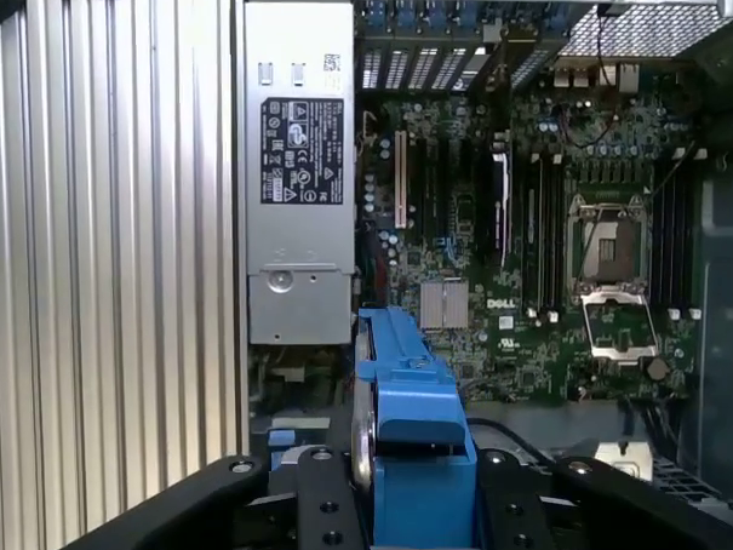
Input: depth of the spot at [601, 442]
Measure in meters.
Output: Approximately 0.374 m.
Input: Where in the image can you see a single silver processor socket?
Output: [611, 247]
Input: The spot at [262, 485] is how far from the camera, in meters?
Output: Approximately 0.105 m.
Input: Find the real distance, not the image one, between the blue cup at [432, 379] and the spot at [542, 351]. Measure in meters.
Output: No blue cup in this image.
